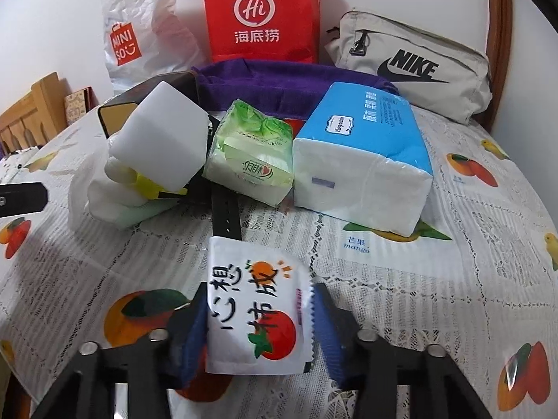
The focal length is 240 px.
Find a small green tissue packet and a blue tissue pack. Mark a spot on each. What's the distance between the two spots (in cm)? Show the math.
Small green tissue packet: pixel (249, 158), depth ~ 14.3 cm
Blue tissue pack: pixel (361, 165), depth ~ 12.9 cm
Gap across the image ~ 6.5 cm
Depth gap = 14.3 - 12.9 = 1.4 cm
Total distance = sqrt(gap across the image**2 + depth gap**2) = sqrt(6.5**2 + 1.4**2) = 6.6 cm
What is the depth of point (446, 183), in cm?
19.0
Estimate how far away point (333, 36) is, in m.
0.425
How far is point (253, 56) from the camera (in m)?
0.421
